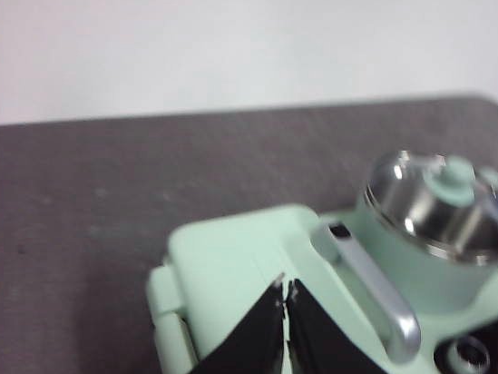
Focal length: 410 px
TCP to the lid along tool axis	0.265 meters
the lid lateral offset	right by 0.159 meters
